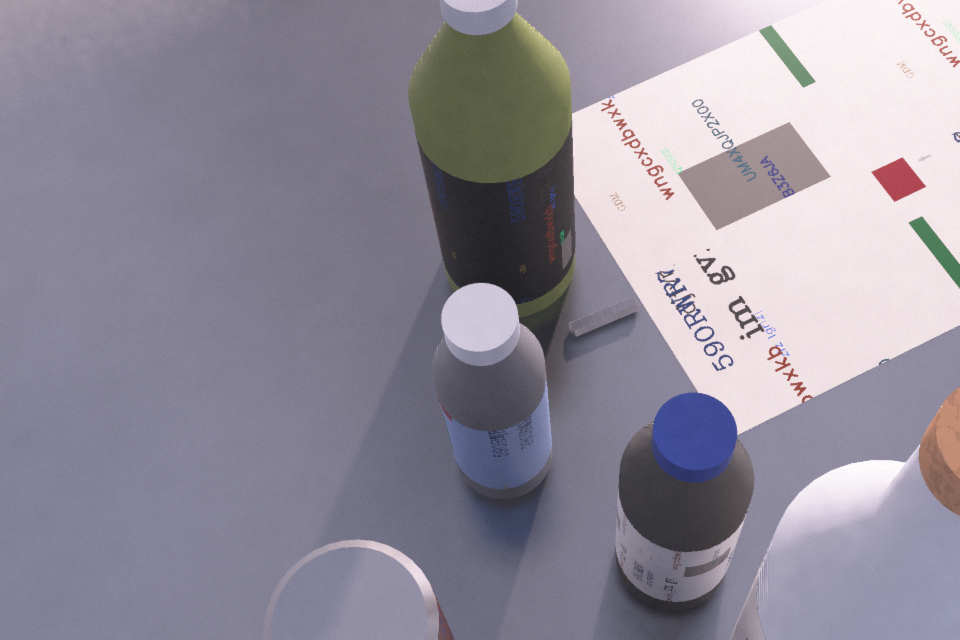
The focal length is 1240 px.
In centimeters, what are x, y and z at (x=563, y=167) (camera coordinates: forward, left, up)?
(55.3, -3.7, 6.8)

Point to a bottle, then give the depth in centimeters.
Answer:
[493,393], 50.0 centimeters

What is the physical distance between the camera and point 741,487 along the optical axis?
471 millimetres

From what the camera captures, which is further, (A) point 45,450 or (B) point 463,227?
(A) point 45,450

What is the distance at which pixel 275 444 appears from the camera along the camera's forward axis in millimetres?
623

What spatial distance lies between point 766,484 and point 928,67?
0.882 feet

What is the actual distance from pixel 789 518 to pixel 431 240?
325 mm

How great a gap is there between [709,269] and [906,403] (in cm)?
11.9

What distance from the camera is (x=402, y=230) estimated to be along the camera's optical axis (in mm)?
675

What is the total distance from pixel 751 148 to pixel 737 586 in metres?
0.245

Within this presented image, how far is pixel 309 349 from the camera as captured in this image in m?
0.646

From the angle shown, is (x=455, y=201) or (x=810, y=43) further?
(x=810, y=43)

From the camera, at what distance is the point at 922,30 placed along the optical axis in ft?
2.321

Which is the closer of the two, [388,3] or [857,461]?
[857,461]

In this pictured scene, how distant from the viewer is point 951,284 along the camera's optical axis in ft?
2.076

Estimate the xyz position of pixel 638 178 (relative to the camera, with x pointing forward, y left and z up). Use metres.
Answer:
(0.678, -0.087, 0.077)

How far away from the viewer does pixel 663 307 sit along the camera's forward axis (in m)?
0.640

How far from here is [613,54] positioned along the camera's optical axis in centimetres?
71.8
